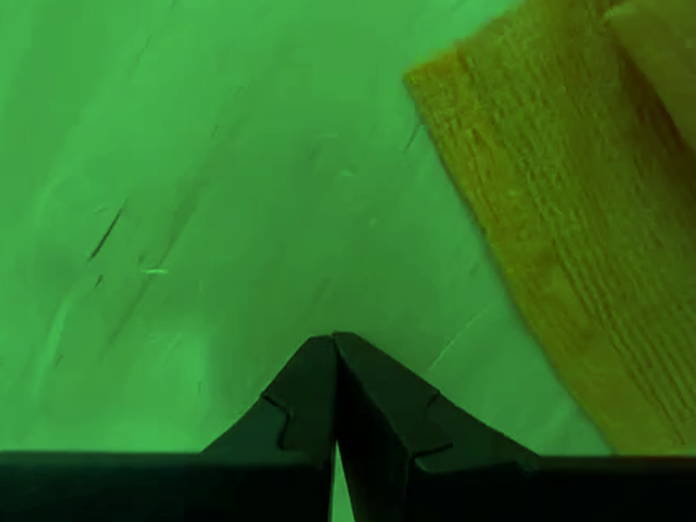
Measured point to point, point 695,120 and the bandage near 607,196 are 18mm apart.
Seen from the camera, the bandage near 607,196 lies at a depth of 106mm.
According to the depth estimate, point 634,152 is 104mm from the camera.
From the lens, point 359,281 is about 105mm away.
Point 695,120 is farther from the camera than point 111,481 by 63mm.
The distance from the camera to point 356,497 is 86mm.
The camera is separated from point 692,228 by 107mm.
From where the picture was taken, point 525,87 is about 102mm away.
